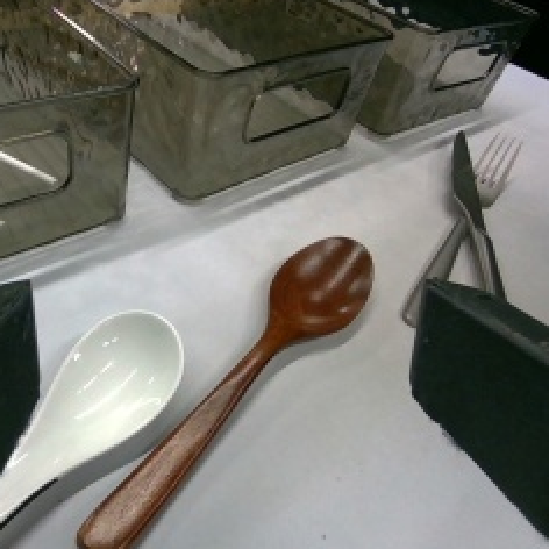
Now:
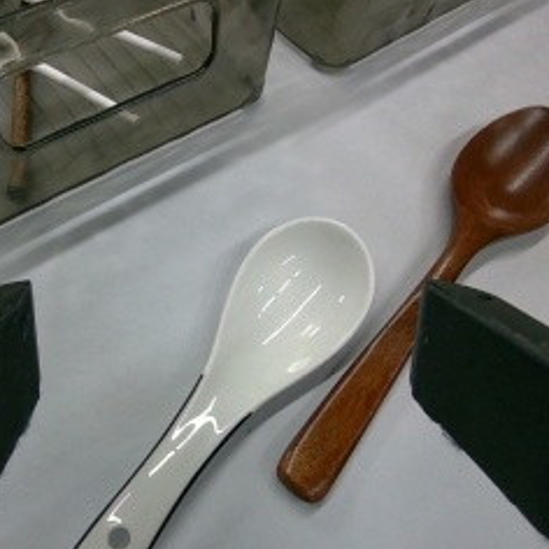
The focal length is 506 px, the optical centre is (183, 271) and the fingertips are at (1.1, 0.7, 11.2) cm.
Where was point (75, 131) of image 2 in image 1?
out of view
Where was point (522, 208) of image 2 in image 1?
[323, 314]
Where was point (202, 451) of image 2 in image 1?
[1, 516]
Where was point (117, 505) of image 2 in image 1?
out of view
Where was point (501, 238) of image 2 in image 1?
[303, 337]
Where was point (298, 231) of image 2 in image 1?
[125, 321]
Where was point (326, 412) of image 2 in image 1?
[133, 483]
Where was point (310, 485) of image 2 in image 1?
out of view
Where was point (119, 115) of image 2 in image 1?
out of view
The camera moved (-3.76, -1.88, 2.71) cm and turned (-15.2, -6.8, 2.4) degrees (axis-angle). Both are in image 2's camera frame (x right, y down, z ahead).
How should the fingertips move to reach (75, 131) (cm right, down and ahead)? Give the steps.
Same point in image 1: out of view, so can't triangulate
Estimated depth: about 17.5 cm
Right of the camera = (x - centre x) * depth / focal length = (75 - 183) * 17.5 / 506 = -3.7 cm
Down from the camera = (y - centre y) * depth / focal length = (131 - 271) * 17.5 / 506 = -4.8 cm
Offset = (right, down, depth) - fingertips = (-3.7, -4.8, 17.5) - (1.1, 0.7, 11.2) = (-4.8, -5.5, 6.3) cm
Would the fingertips close on that exact spot? no
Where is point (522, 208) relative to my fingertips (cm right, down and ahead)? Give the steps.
Same point in image 1: (323, 314)
Lens distortion: small
With the camera's turn undone = (323, 314) rotated by (15.2, 6.8, -2.4) degrees = (392, 170)
Disparity in x = 392 - 522 = -130 px
Pixels from centre = 392 - 183 = 209 px
Depth = (focal length * move right - pixels from centre * move ahead) / disparity = (506 * (-3.76) - 209 * 2.71) / (-130) = (-1902.56 - 566.39) / (-130) = -2468.95 / (-130) = 19.0 cm
Right of the camera: about 12.9 cm
Down from the camera: about -2.4 cm
Offset = (right, down, depth) - fingertips = (12.9, -2.4, 19.0) - (1.1, 0.7, 11.2) = (11.8, -3.1, 7.8) cm
Would the fingertips close on that exact spot? no
